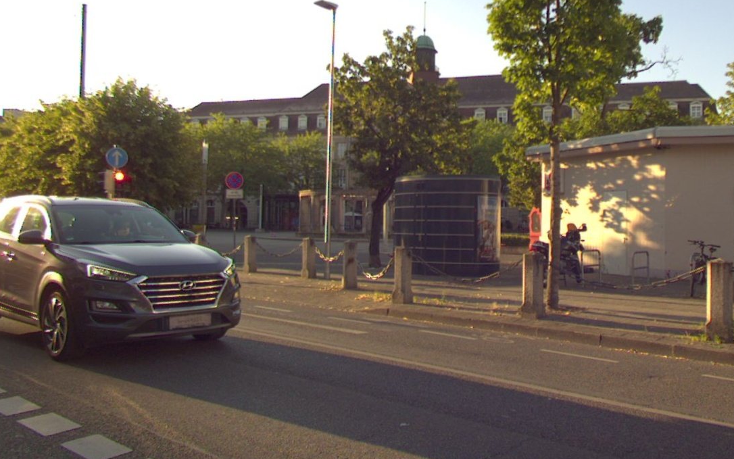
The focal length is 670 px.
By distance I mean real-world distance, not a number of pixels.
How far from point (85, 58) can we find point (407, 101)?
17.1 meters

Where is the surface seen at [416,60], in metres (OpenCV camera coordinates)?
(1.68, -5.53, 22.42)

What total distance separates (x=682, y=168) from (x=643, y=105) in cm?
1117

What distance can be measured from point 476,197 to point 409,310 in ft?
21.7

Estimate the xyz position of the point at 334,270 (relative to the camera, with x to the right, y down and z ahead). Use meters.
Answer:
(-1.00, 1.31, 22.28)

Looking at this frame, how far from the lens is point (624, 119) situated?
28.1m

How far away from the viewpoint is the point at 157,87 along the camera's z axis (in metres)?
30.7

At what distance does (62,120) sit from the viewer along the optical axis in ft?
107

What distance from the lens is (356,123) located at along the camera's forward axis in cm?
2428

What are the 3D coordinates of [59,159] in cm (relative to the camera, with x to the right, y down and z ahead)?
(-1308, -294, 2991)

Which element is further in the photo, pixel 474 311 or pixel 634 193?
pixel 634 193

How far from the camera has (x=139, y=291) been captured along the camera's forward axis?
6.96 m

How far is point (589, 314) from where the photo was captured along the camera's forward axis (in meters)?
10.7

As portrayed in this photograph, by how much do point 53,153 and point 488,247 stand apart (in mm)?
23499

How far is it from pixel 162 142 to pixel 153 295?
2385 cm

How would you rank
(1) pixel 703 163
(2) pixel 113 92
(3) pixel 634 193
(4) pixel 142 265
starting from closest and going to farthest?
(4) pixel 142 265, (1) pixel 703 163, (3) pixel 634 193, (2) pixel 113 92

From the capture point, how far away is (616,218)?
19302 millimetres

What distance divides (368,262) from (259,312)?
11417 mm

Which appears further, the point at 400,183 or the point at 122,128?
the point at 122,128

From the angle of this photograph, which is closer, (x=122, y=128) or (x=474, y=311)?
(x=474, y=311)

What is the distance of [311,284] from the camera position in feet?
55.3

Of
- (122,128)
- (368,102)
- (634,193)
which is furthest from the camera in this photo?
(122,128)

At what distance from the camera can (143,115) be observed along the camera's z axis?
29555mm
